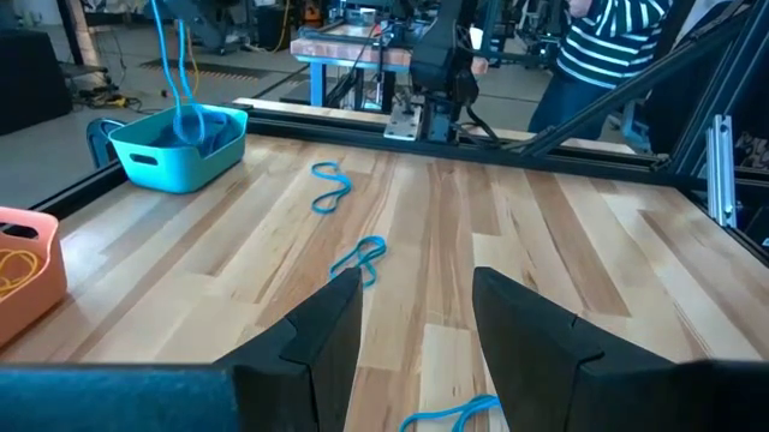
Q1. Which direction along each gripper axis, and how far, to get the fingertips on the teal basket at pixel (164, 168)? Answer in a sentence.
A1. Move 25.0 cm to the left, 3.5 cm down and 31.1 cm forward.

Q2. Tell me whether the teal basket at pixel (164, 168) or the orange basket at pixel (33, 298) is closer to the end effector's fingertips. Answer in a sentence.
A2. It would be the orange basket.

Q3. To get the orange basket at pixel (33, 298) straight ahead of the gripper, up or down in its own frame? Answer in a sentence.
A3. Go down.

